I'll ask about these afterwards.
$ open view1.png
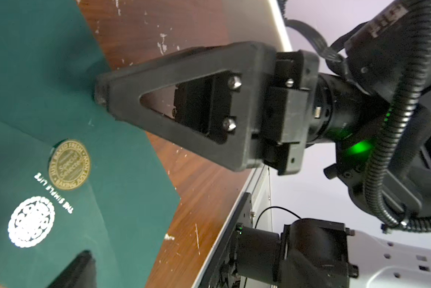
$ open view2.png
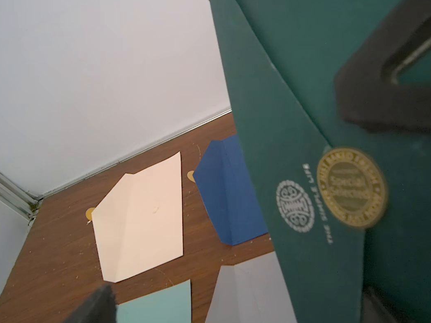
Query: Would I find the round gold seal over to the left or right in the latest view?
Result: right
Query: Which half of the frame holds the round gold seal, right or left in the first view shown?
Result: left
